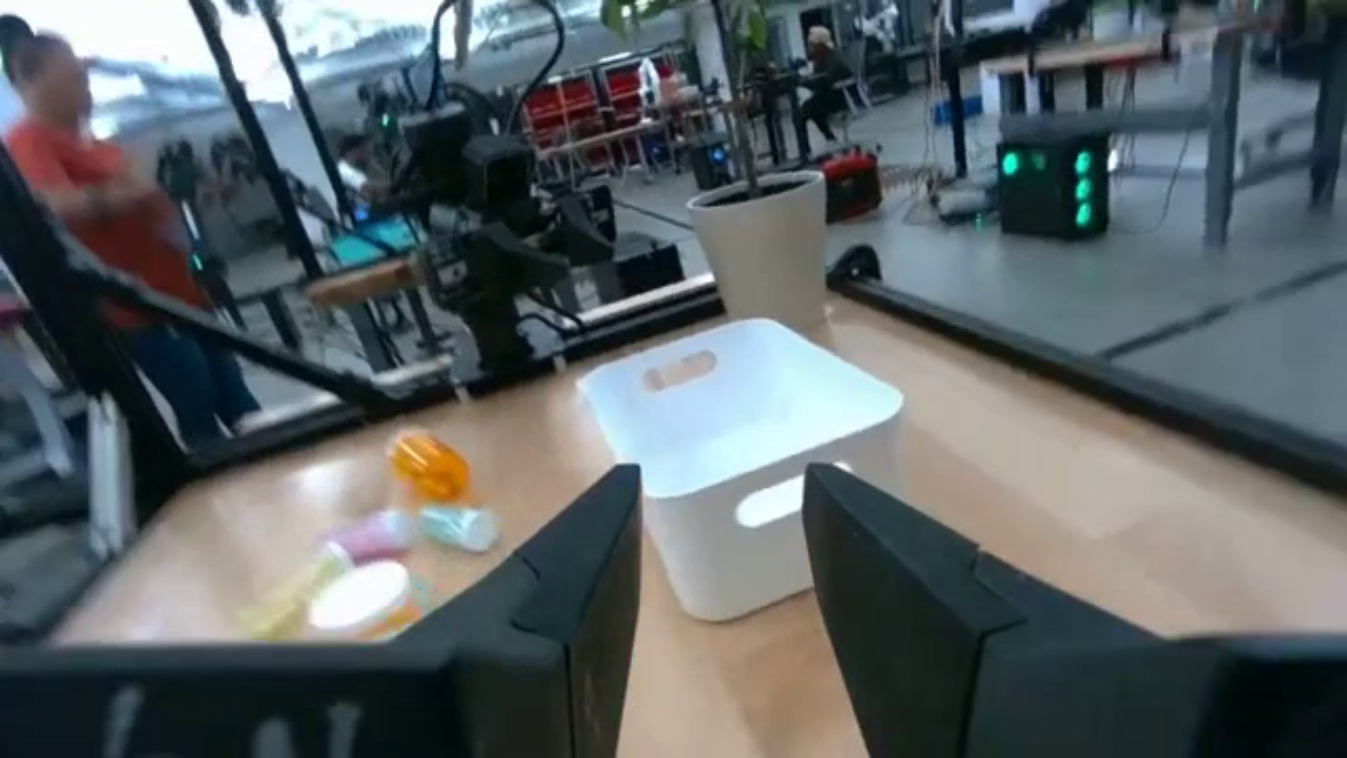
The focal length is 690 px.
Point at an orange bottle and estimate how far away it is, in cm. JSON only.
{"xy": [428, 462], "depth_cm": 52.4}
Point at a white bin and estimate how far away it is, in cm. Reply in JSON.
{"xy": [737, 403], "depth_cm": 50.6}
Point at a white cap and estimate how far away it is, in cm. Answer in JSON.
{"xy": [367, 592], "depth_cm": 32.0}
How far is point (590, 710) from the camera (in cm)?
6.7
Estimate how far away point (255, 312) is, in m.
1.944
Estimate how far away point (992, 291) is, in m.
2.862
